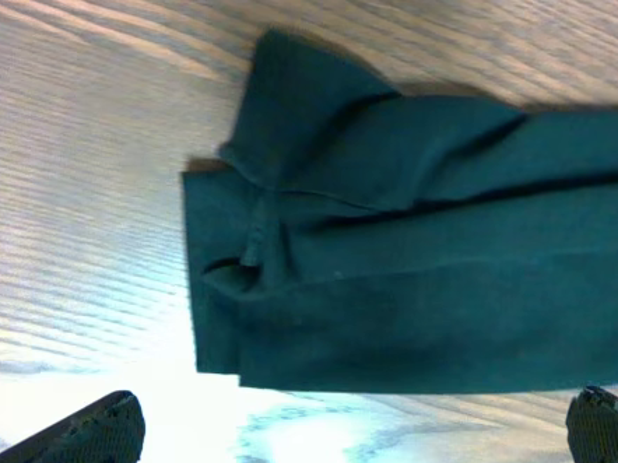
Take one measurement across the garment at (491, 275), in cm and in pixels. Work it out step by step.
True span ≈ 19.2 cm
Edges: (487, 390), (498, 102)
Span in the image = √((498 − 487)² + (390 − 102)²) = 288 px
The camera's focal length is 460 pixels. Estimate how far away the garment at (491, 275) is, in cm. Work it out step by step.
Distance = focal length × true span / span in the image = 460 × 19.2 / 288 = 30.7 cm
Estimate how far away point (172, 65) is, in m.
0.257
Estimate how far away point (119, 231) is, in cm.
26.3
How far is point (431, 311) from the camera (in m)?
0.297
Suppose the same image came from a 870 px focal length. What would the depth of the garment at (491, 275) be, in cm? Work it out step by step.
Distance = focal length × true span / span in the image = 870 × 19.2 / 288 = 58.0 cm
